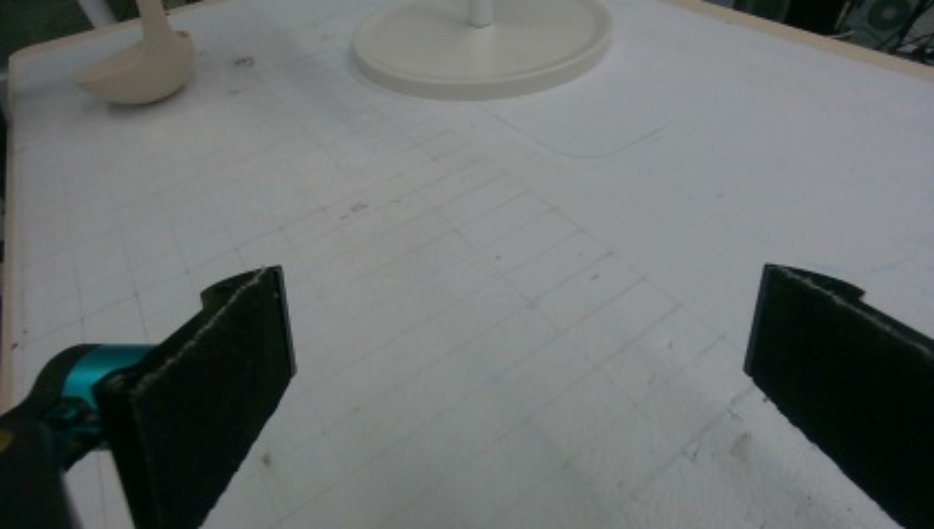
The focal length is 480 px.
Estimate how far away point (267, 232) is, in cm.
24.7
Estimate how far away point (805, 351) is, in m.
0.078
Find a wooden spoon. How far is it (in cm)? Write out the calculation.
Position in the image: (137, 69)
Endpoints: (111, 101), (172, 29)
Apparent size = sqrt((172 - 111)^2 + (101 - 29)^2) = 94 px
Real size: about 7.1 cm
Distance from the camera = focal length * real size / apparent size = 480 * 7.1 / 94 = 36.3 cm
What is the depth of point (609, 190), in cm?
24.9
